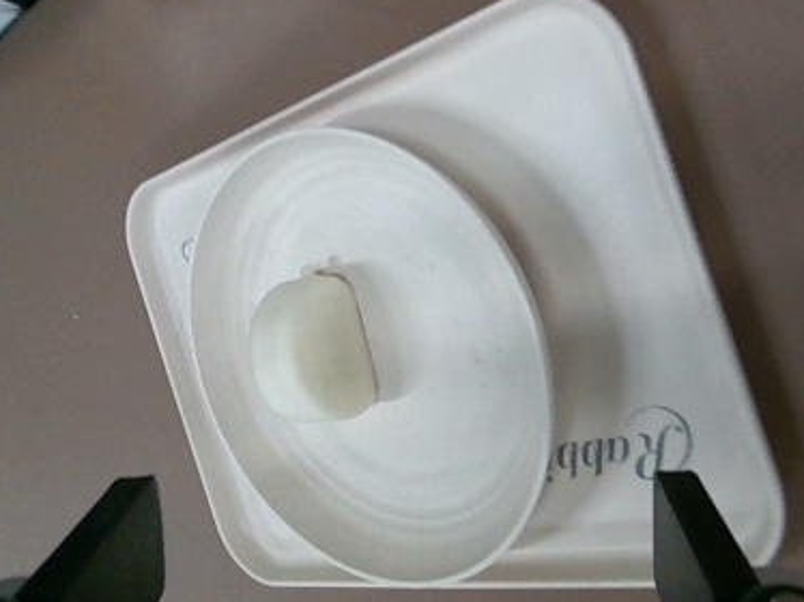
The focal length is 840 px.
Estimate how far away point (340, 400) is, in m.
0.35
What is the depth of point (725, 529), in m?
0.12
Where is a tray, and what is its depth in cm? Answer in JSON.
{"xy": [523, 99], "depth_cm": 31.1}
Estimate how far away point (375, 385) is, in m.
0.37
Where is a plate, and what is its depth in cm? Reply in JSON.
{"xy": [418, 491], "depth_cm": 37.4}
